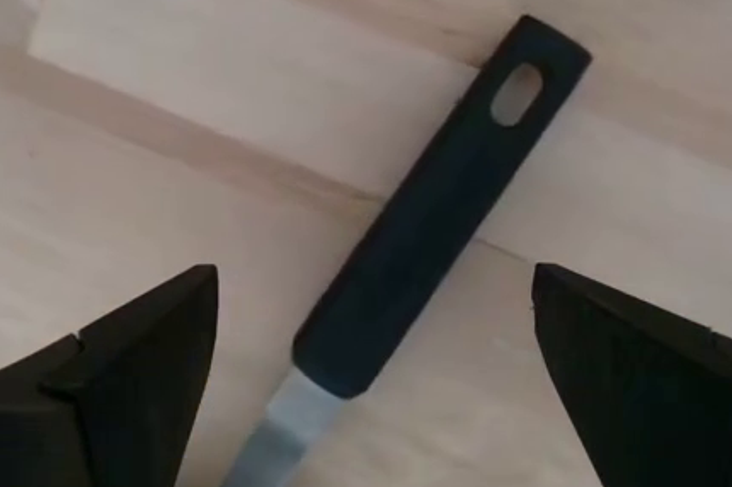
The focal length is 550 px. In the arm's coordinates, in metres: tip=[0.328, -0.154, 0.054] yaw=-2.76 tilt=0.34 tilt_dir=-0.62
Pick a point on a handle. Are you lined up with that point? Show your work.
Handle: at (434, 229)
Going straight down, the gripper lands at: (396, 254)
Gap right in the picture ≈ 0.010 m
Gap up in the picture ≈ 0.007 m
Picture right, in the arm's axes = (cos(yaw), sin(yaw)) = (cos(-2.76), sin(-2.76)) = (-0.928, -0.372)
Picture up, in the arm's axes = (-sin(yaw), cos(yaw)) = (0.372, -0.928)
Move = gap right × picture right + gap up × picture up = 0.010 × (-0.928, -0.372) + 0.007 × (0.372, -0.928) = (-0.007, -0.010) m
Goal = tip + move = (0.328, -0.154) + (-0.007, -0.010) = (0.321, -0.164) m
Length of the move = √((-0.007)² + (-0.010)²) = 0.012 m
Lined up (within 0.02 m)? 0.012 < 0.02, so yes
